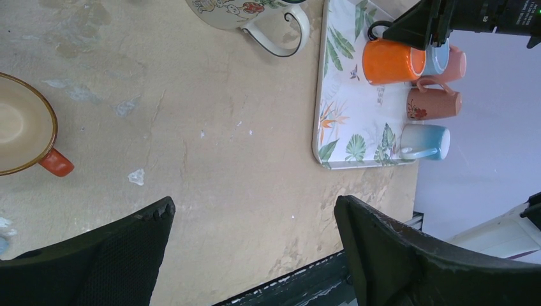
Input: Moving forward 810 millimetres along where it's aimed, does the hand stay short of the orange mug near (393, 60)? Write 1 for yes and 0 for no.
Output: 0
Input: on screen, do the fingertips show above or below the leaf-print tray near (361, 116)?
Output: below
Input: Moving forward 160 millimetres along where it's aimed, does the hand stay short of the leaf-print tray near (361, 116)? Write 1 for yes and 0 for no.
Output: 1
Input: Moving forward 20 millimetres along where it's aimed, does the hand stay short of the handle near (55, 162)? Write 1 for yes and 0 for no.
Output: 1
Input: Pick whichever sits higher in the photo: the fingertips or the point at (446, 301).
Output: the fingertips
